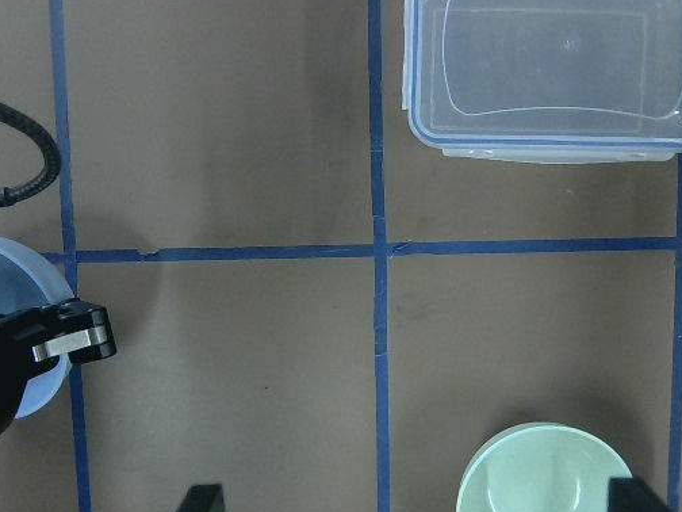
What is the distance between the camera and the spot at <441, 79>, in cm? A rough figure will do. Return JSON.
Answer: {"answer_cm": 41}
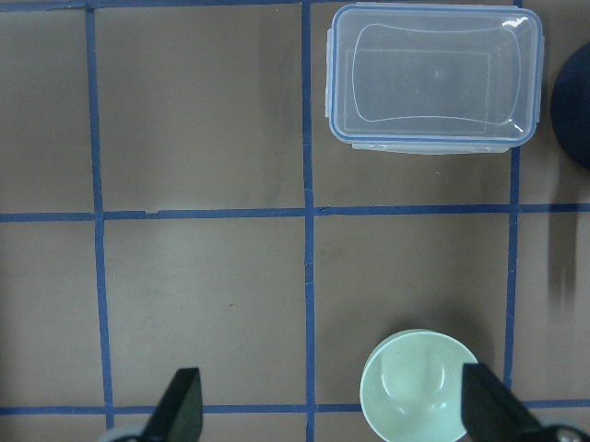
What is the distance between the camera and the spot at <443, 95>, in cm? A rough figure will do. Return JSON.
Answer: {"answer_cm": 42}
